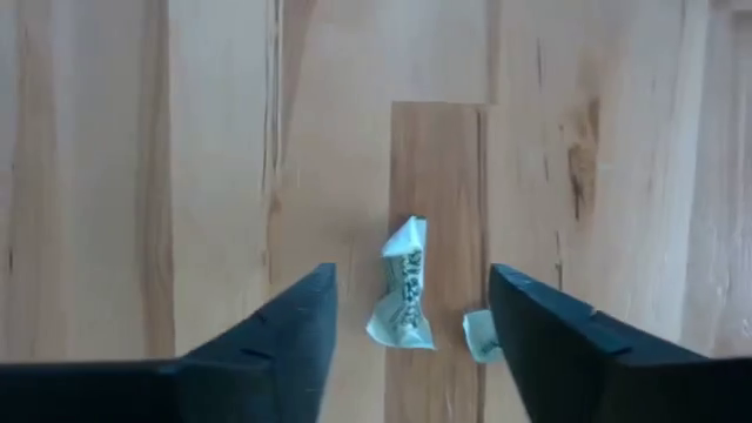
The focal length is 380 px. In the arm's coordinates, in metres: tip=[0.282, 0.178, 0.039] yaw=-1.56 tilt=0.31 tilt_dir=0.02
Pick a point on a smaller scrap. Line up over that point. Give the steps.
Smaller scrap: pixel (477, 335)
Spot straight below the gripper: (410, 253)
Gap right in the image ≈ 0.029 m
Gap up in the image ≈ -0.036 m
Image right, in the arm's axes = (cos(yaw), sin(yaw)) = (cos(-1.56), sin(-1.56)) = (0.011, -1.000)
Image up, in the arm's axes = (-sin(yaw), cos(yaw)) = (1.000, 0.011)
Move = gap right × image right + gap up × image up = 0.029 × (0.011, -1.000) + (-0.036) × (1.000, 0.011) = (-0.036, -0.029) m
Goal = tip + move = (0.282, 0.178) + (-0.036, -0.029) = (0.246, 0.149) m
Distance to move = √((-0.036)² + (-0.029)²) = 0.046 m
Lined up to begin with (within 0.02 m)? 0.046 ≥ 0.02, so no
